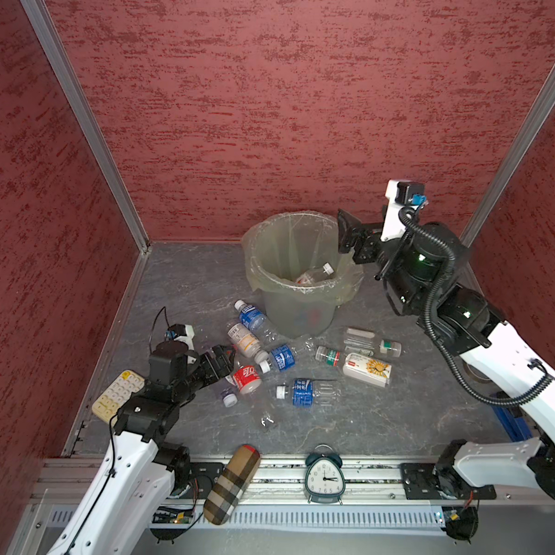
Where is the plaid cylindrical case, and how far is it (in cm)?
(226, 491), 71.3 cm
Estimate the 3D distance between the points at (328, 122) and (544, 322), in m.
0.781
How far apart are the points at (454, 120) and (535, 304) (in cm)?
54.7
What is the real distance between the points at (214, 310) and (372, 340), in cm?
49.2
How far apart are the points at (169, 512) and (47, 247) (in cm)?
66.6
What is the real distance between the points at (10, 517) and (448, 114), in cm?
137.7
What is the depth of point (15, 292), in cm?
69.4
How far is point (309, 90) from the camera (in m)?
0.845
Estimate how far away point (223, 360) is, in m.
0.714
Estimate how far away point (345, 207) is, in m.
1.138
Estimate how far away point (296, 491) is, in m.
0.752
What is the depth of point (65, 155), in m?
0.847
